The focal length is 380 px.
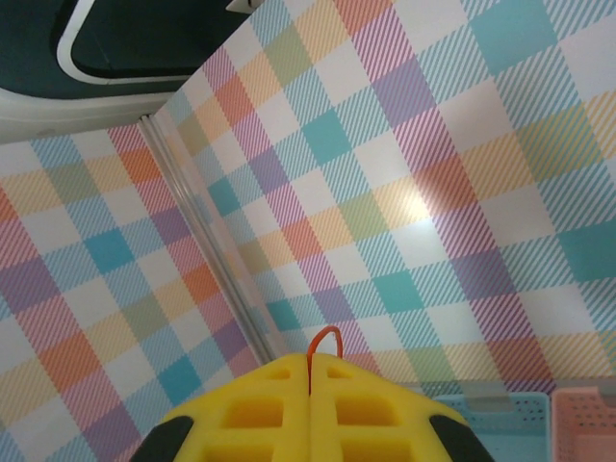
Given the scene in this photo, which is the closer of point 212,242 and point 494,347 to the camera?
point 494,347

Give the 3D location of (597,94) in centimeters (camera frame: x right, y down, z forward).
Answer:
(39.5, -18.5, 50.3)

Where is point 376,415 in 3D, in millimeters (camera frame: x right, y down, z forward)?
(14, 35, 72)

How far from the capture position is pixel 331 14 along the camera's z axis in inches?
26.04

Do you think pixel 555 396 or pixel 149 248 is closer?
pixel 555 396

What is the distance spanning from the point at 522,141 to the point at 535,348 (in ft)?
1.200

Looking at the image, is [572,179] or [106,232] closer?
[572,179]

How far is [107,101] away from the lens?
10.259 feet

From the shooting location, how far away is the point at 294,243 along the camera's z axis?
89.8 cm

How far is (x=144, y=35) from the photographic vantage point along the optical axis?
2.848m

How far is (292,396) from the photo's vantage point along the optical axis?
0.234 feet

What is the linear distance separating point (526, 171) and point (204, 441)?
646 mm

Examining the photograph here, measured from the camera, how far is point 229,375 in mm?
997

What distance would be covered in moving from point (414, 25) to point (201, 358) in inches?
33.73

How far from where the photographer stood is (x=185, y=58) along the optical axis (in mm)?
3317

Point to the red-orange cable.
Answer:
[324, 332]

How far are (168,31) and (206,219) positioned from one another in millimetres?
2541

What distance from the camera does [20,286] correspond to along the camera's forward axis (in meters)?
0.726
